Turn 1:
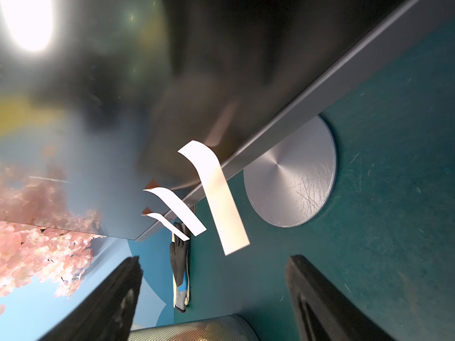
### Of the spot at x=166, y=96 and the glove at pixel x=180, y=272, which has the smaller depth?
spot at x=166, y=96

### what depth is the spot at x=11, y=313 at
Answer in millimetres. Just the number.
537

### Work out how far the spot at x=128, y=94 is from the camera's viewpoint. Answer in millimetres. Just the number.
97

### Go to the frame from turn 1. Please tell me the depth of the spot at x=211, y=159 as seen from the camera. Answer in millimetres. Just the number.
134

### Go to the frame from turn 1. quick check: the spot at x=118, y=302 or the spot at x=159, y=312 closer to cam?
spot at x=118, y=302

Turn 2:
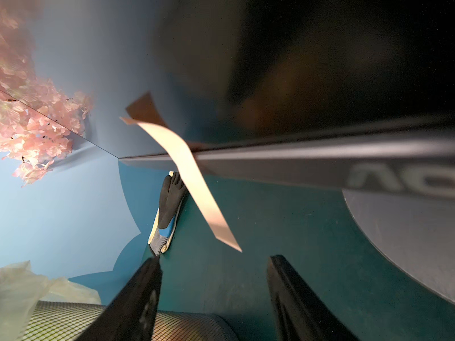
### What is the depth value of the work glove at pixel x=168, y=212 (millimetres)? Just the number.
507

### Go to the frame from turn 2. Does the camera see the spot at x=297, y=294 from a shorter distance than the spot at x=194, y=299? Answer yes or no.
Yes.

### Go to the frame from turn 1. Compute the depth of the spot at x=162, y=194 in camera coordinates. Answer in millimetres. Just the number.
199

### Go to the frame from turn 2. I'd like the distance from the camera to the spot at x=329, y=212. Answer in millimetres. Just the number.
230

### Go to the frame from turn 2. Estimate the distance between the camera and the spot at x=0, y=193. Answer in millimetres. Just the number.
442

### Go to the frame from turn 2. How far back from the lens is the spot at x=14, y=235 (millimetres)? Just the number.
470

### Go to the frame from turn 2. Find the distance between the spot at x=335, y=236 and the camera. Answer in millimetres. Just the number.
220

